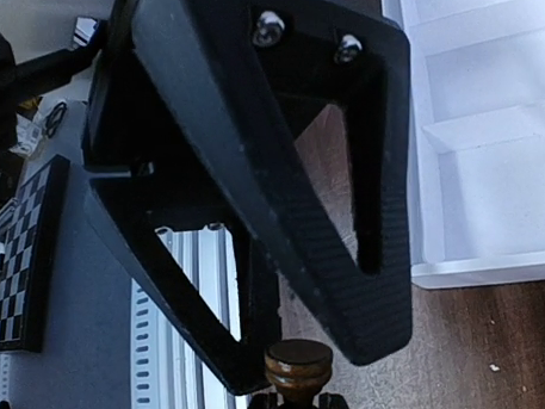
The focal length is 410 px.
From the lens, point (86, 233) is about 44.9 centimetres away.
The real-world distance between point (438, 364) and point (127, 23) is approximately 20.4 centimetres.
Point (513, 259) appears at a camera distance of 15.2 centimetres.
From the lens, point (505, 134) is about 20.2 centimetres away.
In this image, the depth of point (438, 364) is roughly 18.9 centimetres.
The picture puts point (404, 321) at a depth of 7.4 centimetres.
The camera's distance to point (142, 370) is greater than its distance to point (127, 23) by 23.6 centimetres.
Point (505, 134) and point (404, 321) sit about 17.8 centimetres from each other.
